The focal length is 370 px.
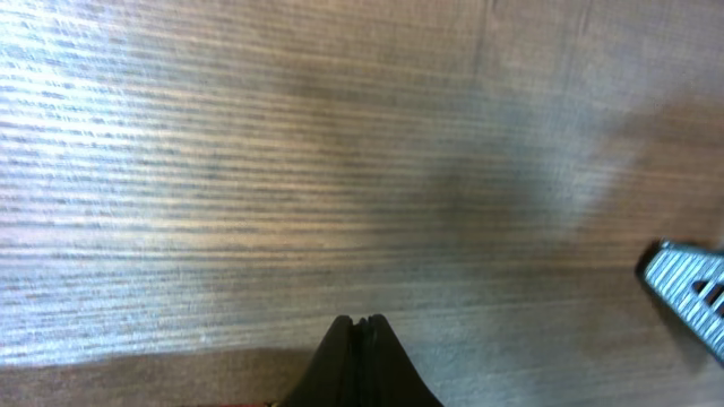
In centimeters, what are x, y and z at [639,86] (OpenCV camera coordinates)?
(10.2, -4.4, 13.4)

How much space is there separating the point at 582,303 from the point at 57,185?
0.183m

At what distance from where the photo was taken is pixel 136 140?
9.3 cm

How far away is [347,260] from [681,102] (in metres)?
0.143

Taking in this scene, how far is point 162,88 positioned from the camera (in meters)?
0.092

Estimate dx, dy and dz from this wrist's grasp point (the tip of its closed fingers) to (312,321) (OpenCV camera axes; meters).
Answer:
(-0.015, 0.004, 0.023)

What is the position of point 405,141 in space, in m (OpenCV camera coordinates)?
(0.013, -0.019, 0.114)

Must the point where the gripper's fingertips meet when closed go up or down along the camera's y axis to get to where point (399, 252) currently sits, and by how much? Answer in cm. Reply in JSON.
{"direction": "up", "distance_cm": 1.8}

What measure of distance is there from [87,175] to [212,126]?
3.3 cm

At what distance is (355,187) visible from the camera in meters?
0.112

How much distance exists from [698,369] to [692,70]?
0.485 ft

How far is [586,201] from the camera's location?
13.9 centimetres

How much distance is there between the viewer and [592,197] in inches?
5.49

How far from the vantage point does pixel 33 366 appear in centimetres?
9.9

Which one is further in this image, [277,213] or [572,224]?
[572,224]

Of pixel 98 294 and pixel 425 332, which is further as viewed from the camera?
pixel 425 332

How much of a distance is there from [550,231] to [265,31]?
119 mm

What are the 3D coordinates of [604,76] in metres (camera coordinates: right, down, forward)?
(0.086, -0.045, 0.129)

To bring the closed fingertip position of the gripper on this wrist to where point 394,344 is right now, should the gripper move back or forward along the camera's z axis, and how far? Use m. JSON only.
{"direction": "back", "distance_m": 0.020}

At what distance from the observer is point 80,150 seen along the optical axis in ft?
0.297

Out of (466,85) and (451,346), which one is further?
(451,346)

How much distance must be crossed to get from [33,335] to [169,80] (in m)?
0.077

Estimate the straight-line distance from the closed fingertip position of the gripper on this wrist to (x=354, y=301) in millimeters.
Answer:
26

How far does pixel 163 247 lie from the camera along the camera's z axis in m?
0.101

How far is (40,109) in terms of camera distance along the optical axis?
0.086 metres
